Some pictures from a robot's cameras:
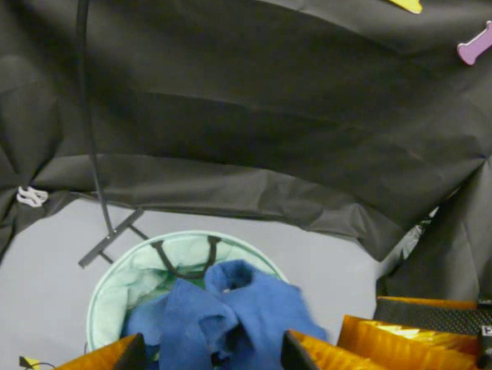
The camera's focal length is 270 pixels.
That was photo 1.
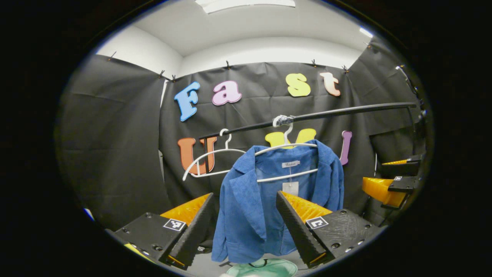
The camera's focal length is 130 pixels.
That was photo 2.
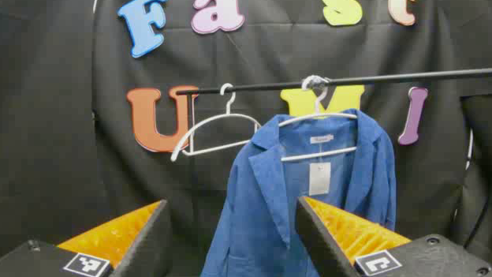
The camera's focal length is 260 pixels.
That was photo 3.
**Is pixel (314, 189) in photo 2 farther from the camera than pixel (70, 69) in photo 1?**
no

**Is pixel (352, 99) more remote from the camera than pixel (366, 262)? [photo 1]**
no

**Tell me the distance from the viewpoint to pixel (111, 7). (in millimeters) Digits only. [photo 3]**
880

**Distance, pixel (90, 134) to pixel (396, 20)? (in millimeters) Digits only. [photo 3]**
1386

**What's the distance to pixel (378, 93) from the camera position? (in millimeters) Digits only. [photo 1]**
586

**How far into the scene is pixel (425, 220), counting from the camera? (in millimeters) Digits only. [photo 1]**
902

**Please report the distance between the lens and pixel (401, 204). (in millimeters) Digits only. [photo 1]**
866

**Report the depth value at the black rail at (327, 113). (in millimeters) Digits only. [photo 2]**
229

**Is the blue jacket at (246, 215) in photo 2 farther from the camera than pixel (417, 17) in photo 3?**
no

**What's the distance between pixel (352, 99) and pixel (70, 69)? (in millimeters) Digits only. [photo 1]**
694

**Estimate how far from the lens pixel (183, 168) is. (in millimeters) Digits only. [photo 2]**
780

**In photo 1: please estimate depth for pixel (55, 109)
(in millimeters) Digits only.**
562

